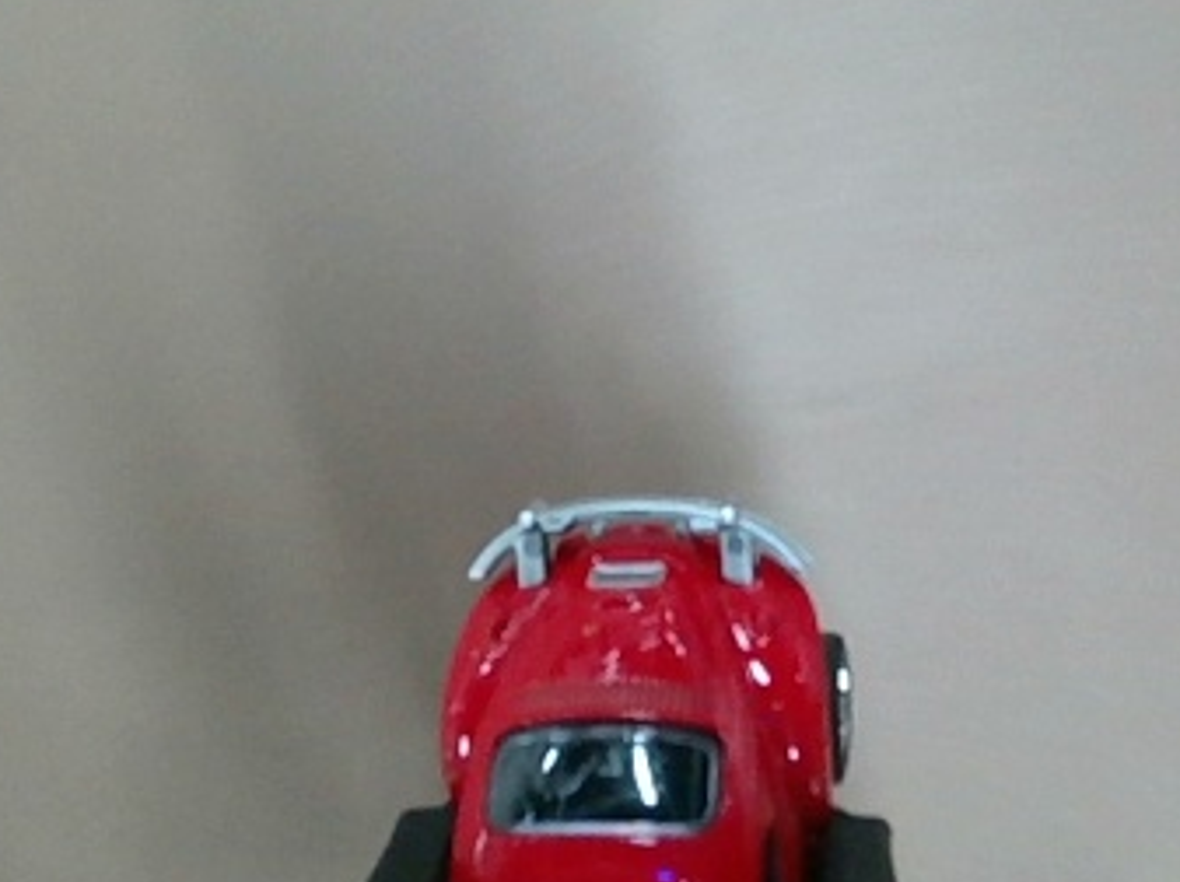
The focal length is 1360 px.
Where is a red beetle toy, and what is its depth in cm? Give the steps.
Position in the image: (649, 722)
Opposite edges: (453, 869), (810, 869)
Size in pixels = 810 - 453 = 357 px
Actual size ≈ 3.7 cm
Depth = focal length × actual size / size in pixels = 1360 × 3.7 / 357 = 14.1 cm
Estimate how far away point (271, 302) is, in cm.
25.8
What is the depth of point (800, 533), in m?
0.269
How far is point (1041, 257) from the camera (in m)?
0.267
